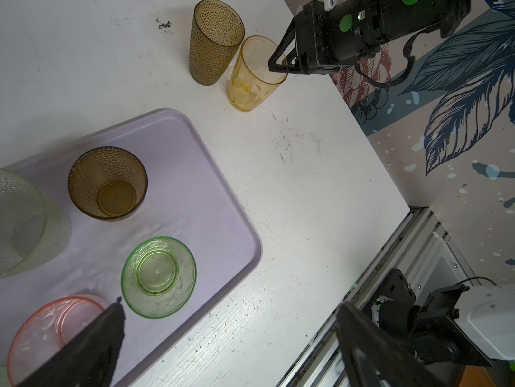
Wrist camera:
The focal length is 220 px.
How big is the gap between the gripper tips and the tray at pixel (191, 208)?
9.5 inches
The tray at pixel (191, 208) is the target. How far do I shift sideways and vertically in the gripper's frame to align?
left: 2.1 inches and down: 3.3 inches
